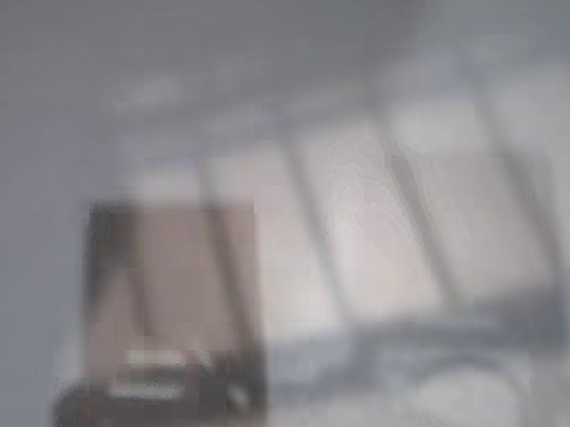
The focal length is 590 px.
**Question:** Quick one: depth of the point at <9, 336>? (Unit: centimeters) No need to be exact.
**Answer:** 18 centimeters

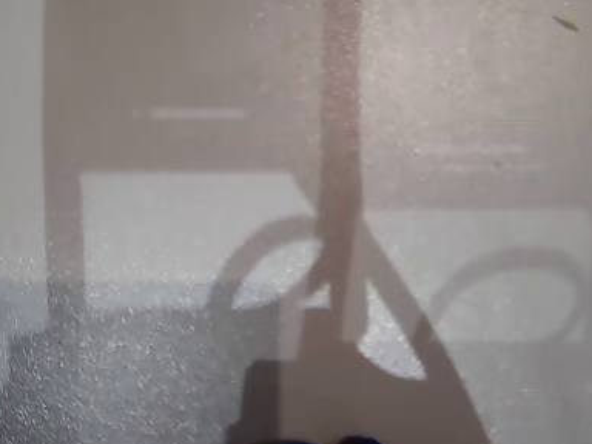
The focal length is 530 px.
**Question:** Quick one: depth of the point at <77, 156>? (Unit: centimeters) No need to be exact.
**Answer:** 11 centimeters

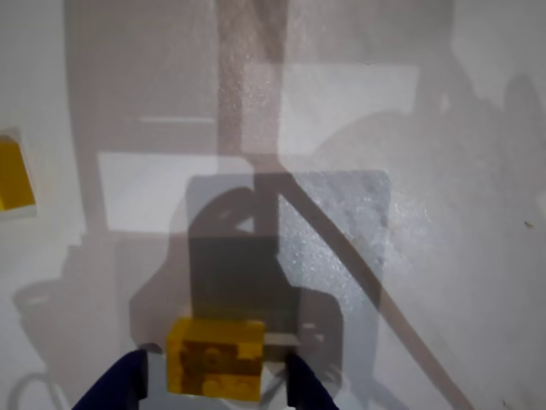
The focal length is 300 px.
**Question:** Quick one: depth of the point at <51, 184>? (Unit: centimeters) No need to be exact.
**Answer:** 8 centimeters

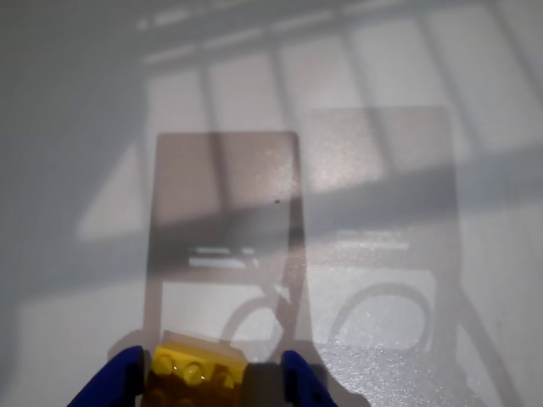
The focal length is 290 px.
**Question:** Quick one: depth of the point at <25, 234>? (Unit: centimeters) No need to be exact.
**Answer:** 12 centimeters

